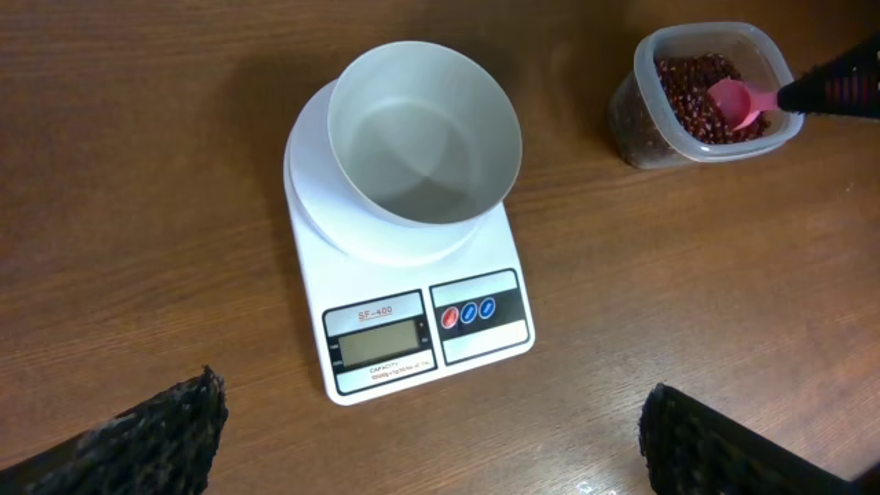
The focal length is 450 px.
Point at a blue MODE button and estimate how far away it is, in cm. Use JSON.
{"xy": [487, 307], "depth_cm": 32.1}
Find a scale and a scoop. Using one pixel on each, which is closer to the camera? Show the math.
Scale: pixel (420, 310), depth ≈ 30.5 cm
Scoop: pixel (740, 102), depth ≈ 38.6 cm
Depths: 30.5 < 38.6
Closer to the camera: scale
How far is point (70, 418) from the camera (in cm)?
25.2
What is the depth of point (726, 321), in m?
0.406
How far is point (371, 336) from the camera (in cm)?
29.3
